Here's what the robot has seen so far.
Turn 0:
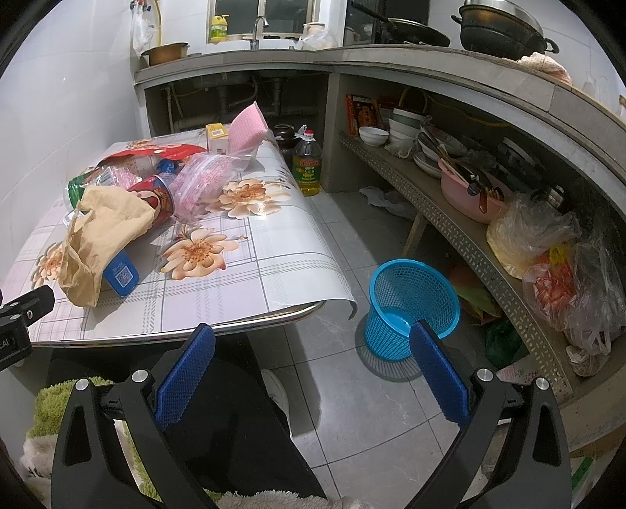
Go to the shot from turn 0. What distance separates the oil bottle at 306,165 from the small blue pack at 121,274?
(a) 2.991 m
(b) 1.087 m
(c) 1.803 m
b
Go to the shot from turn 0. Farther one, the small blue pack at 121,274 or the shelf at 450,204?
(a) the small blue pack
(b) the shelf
b
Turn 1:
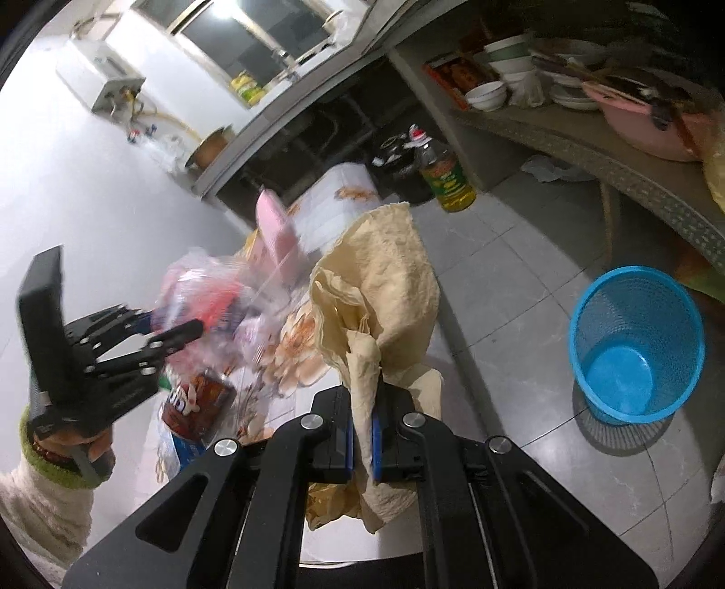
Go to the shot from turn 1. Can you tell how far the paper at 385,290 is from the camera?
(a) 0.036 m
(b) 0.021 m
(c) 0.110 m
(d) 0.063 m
c
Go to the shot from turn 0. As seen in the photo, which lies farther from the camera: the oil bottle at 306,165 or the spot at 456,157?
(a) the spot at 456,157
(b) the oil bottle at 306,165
b
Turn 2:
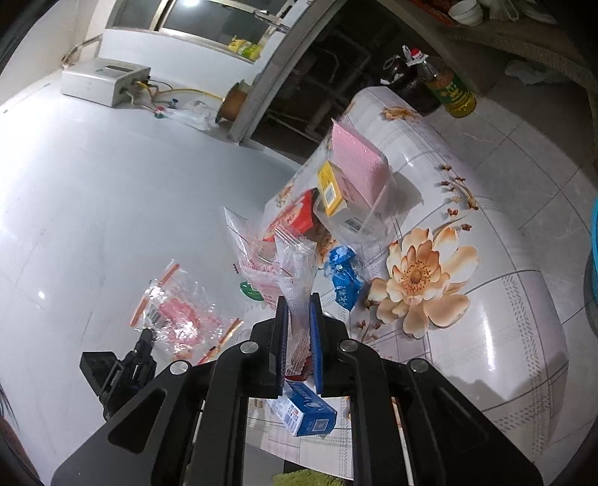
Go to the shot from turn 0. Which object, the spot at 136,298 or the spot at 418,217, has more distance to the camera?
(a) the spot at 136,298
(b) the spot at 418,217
b
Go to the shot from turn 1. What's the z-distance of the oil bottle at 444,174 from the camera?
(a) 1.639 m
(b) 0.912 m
b
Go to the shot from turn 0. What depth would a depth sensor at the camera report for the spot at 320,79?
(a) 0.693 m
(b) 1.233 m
b
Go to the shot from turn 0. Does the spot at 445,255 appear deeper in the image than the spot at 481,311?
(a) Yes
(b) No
a
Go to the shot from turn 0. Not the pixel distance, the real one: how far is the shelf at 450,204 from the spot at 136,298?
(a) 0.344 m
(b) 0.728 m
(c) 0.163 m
b
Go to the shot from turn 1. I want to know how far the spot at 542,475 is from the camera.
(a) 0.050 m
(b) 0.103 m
a
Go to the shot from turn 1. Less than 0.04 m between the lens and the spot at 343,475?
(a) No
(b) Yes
a
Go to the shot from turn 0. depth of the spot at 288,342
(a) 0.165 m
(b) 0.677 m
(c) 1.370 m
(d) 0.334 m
b
